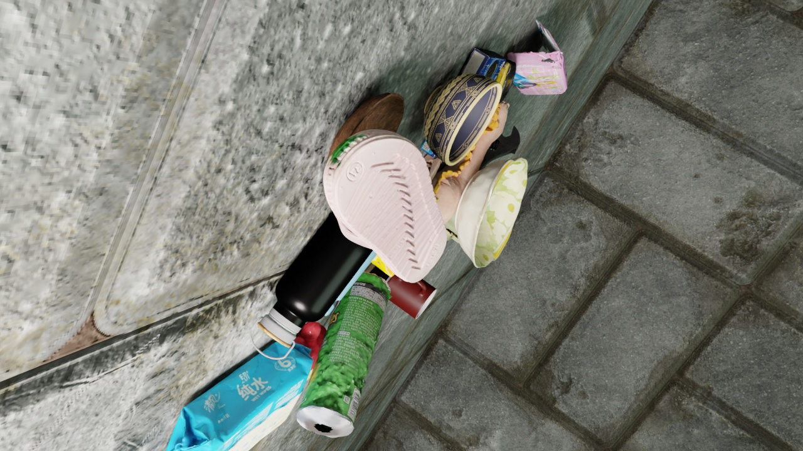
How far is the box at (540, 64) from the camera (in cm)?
95.9
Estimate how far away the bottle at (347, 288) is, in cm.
72.6
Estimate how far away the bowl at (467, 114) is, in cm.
69.2
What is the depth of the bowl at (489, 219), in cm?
92.8
